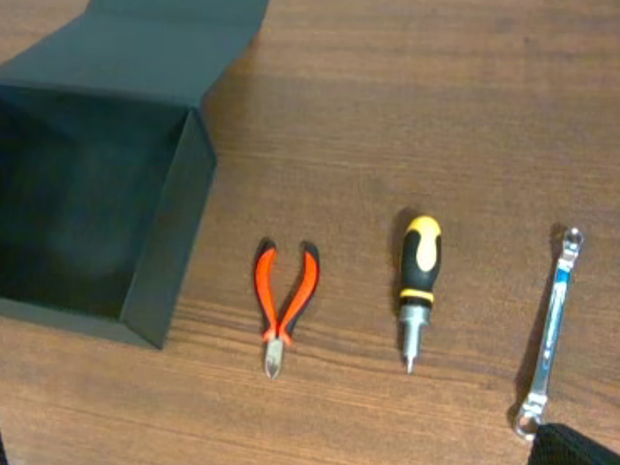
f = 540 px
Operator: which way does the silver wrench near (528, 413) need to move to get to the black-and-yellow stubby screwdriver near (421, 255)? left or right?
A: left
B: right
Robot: A
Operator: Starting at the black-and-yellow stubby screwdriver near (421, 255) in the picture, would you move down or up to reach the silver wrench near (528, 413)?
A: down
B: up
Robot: A
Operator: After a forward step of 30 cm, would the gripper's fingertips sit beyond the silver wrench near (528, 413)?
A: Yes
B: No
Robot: A
